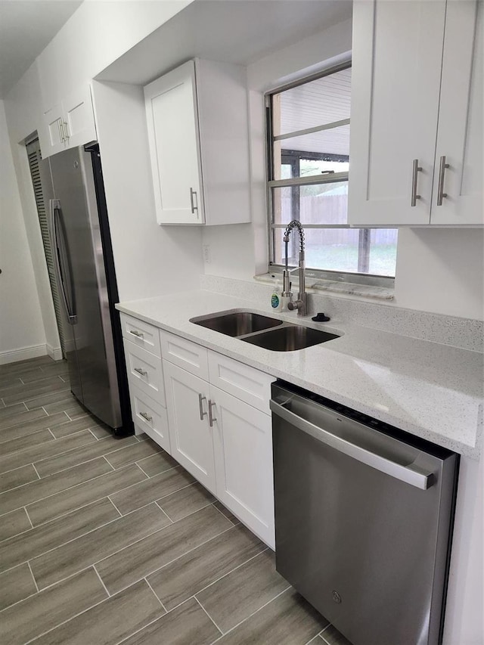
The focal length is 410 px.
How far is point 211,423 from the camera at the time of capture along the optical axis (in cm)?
191

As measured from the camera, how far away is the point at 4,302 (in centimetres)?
422

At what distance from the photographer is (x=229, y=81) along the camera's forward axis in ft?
7.18

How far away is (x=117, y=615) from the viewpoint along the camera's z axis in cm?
157

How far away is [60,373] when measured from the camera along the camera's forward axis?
397 centimetres

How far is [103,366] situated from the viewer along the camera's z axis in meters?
2.71

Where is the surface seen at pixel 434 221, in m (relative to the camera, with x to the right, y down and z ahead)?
(0.56, -0.29, 1.20)

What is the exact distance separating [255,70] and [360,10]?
104 centimetres

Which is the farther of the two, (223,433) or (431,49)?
(223,433)

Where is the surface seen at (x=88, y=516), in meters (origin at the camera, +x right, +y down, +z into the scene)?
(-0.77, 0.98, 2.09)

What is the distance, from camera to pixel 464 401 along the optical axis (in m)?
1.15

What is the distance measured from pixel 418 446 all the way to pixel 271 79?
1.92 meters

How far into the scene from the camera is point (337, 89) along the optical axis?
200cm

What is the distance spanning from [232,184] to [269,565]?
1.89m

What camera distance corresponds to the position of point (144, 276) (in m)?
2.72

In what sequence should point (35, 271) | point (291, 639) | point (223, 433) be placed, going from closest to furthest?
1. point (291, 639)
2. point (223, 433)
3. point (35, 271)

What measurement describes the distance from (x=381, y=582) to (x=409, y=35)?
1.55m

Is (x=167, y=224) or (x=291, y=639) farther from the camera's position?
(x=167, y=224)

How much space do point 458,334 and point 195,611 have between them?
1446 mm

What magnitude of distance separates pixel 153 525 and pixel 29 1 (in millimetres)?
2795

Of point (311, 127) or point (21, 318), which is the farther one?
point (21, 318)

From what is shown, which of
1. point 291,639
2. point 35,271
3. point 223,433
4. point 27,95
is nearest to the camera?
point 291,639

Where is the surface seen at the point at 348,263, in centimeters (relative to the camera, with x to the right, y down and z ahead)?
(54, -30, 212)
